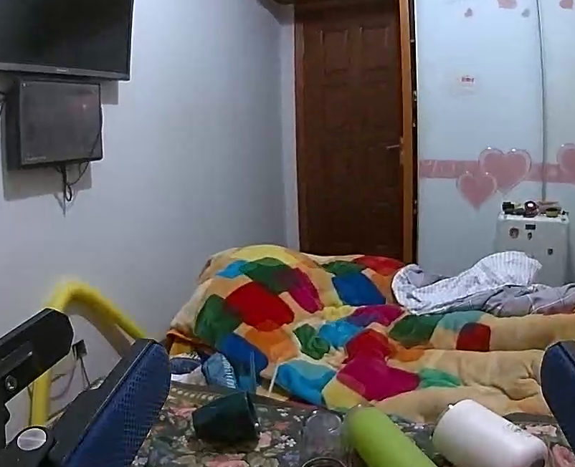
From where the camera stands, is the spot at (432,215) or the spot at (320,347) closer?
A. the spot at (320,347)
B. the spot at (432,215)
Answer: A.
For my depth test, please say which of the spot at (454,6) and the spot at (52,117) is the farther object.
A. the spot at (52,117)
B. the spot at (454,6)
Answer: B.
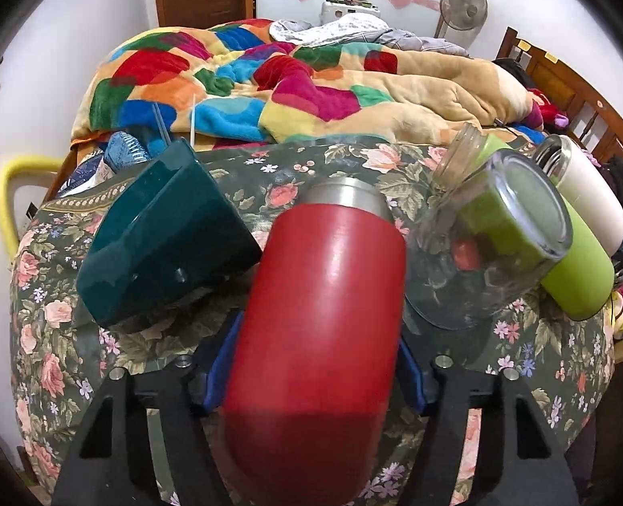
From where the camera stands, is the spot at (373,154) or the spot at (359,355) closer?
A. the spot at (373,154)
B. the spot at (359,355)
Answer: B.
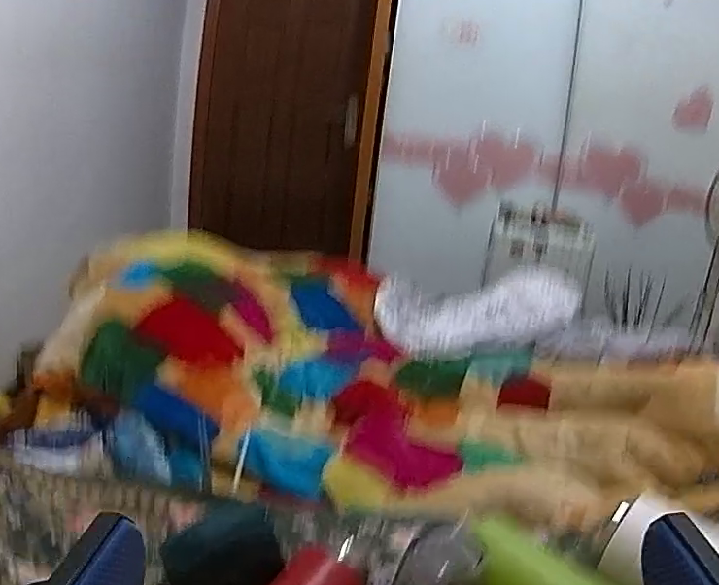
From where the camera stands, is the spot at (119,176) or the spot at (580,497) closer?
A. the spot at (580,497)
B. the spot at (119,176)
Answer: A.
